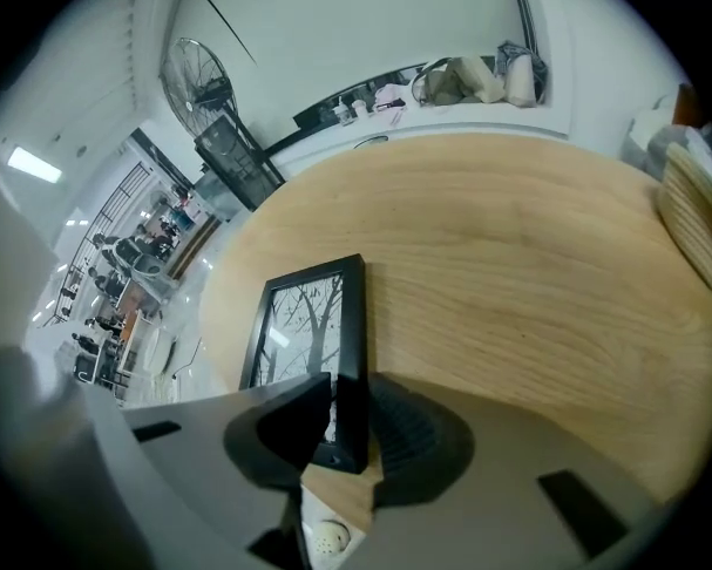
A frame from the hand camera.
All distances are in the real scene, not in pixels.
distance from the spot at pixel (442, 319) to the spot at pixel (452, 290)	2.3 cm
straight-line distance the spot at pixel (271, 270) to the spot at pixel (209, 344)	14.0 cm
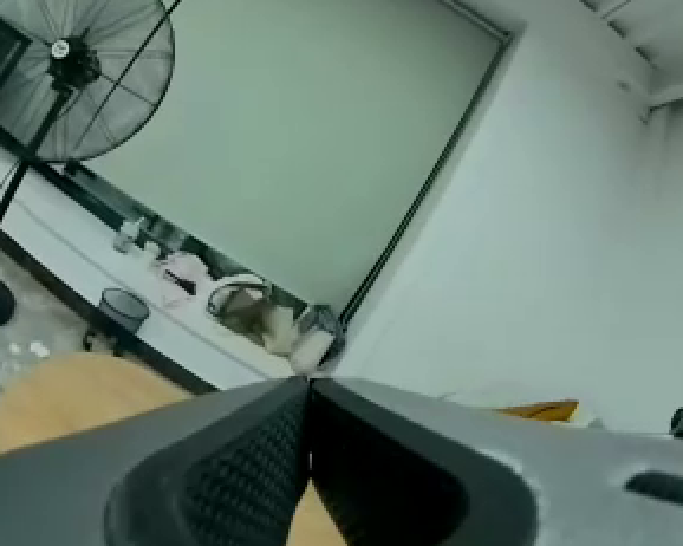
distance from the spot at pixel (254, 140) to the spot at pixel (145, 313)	99.8 cm
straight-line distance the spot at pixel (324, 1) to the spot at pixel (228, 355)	193.9 cm
